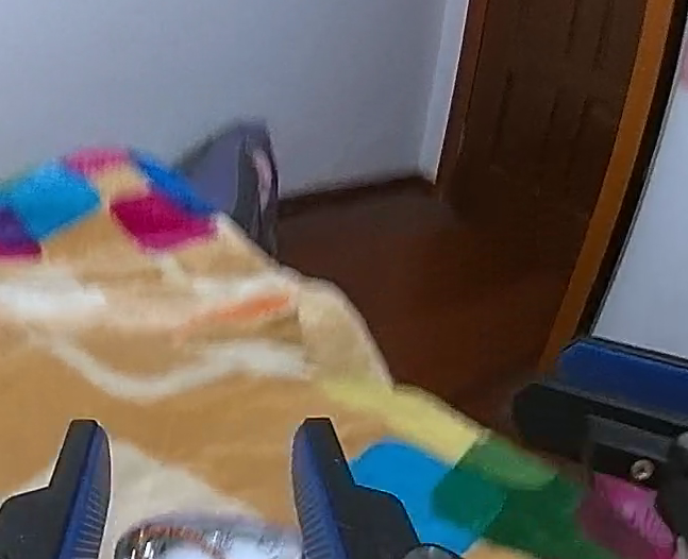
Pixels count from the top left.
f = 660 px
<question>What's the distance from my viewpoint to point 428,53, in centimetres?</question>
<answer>217.4 cm.</answer>
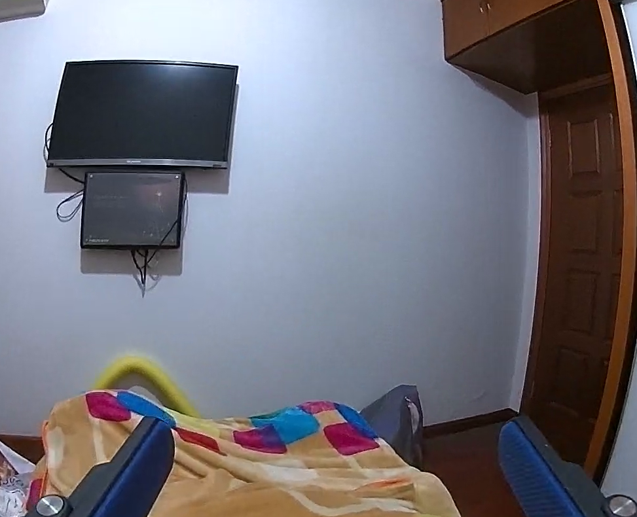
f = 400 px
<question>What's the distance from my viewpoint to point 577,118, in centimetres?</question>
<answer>180.0 cm.</answer>
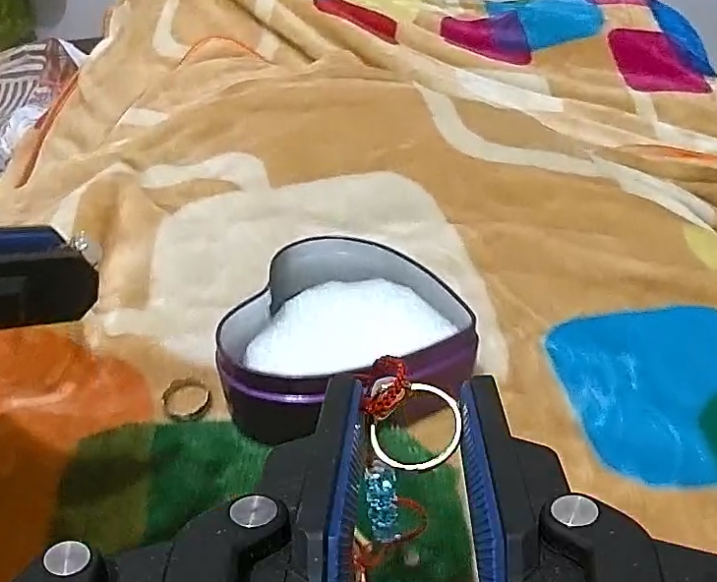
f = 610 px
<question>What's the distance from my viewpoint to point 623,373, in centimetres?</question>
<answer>24.1 cm.</answer>
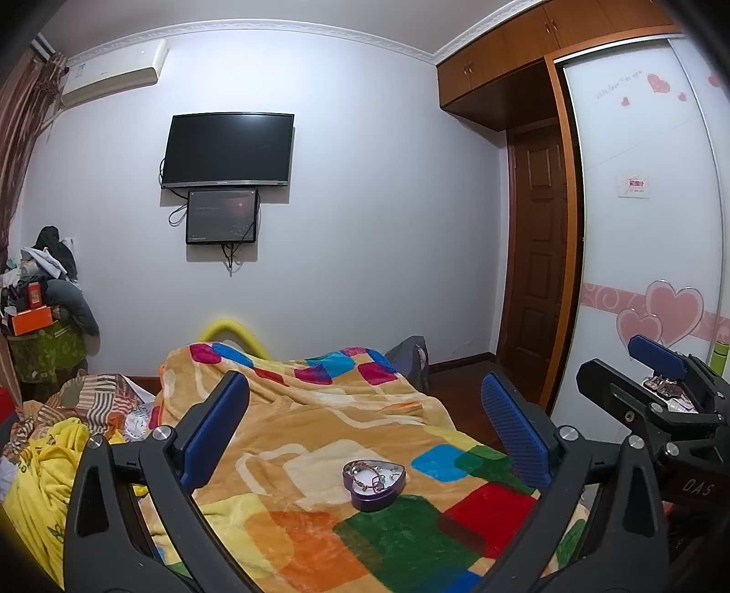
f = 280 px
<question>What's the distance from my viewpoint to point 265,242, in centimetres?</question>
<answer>146.9 cm.</answer>
